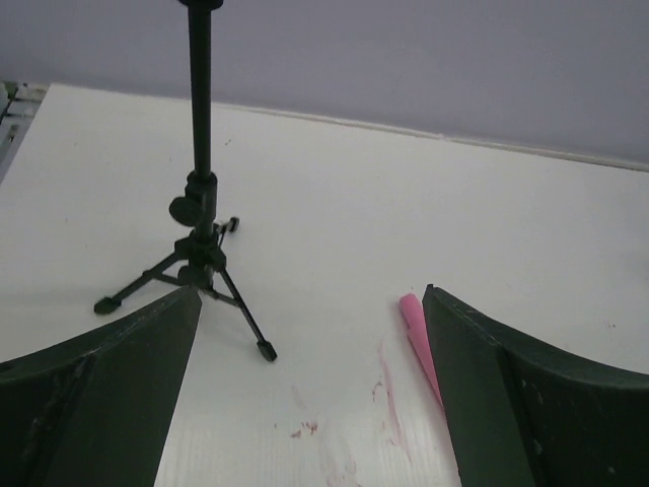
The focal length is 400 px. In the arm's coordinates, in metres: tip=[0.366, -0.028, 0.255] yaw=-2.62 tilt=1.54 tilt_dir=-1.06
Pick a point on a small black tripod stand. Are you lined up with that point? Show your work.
Small black tripod stand: at (195, 208)
Spot straight below the gripper: (255, 441)
Error right in the picture ~ -0.064 m
Error up in the picture ~ 0.101 m
Picture right, in the arm's axes = (cos(yaw), sin(yaw)) = (cos(-2.62), sin(-2.62)) = (-0.867, -0.498)
Picture up, in the arm's axes = (-sin(yaw), cos(yaw)) = (0.498, -0.867)
Move = error right * picture right + error up * picture up = -0.064 * (-0.867, -0.498) + 0.101 * (0.498, -0.867) = (0.106, -0.056) m
New position = tip + move = (0.366, -0.028) + (0.106, -0.056) = (0.472, -0.084) m
Length of the move = sqrt(0.106**2 + (-0.056)**2) = 0.120 m
Lined up (within 0.02 m)? 0.120 >= 0.02, so no
